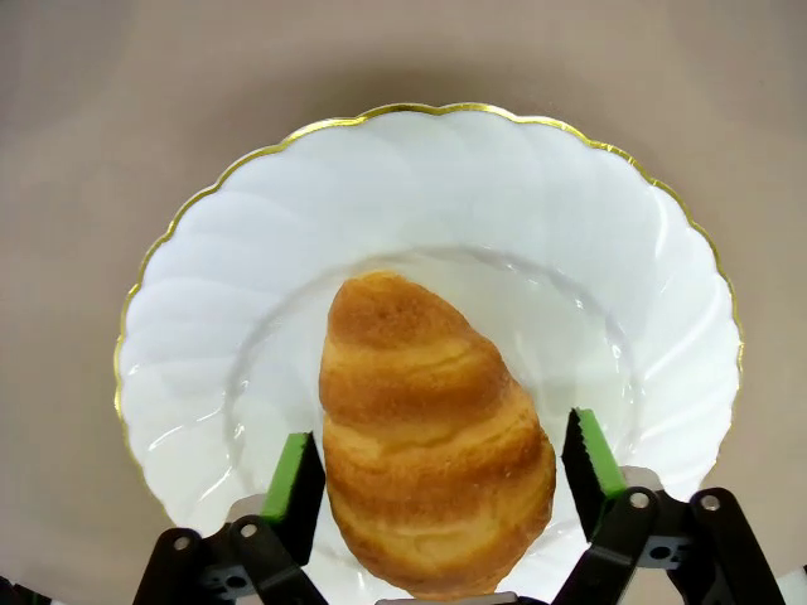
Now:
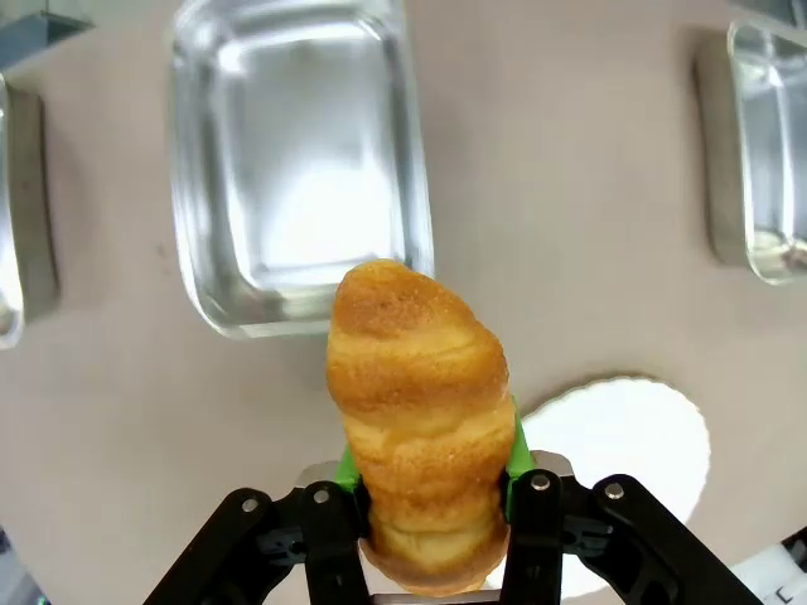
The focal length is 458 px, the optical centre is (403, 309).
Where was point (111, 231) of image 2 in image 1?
out of view
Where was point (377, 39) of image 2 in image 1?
out of view
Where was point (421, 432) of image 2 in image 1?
moved
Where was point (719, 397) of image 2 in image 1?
[768, 269]
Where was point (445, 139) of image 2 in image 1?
out of view
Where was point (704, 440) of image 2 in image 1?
[729, 361]
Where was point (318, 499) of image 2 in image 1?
on the gripper
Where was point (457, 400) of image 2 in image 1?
moved
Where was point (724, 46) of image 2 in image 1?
out of view
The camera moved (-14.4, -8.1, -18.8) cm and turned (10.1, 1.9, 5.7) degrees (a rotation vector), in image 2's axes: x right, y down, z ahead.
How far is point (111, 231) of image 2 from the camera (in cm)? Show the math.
Match in image 1: out of view, so can't triangulate
Estimated depth ≈ 26.6 cm
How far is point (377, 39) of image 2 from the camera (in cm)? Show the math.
Match in image 1: out of view, so can't triangulate
Estimated depth ≈ 24.7 cm
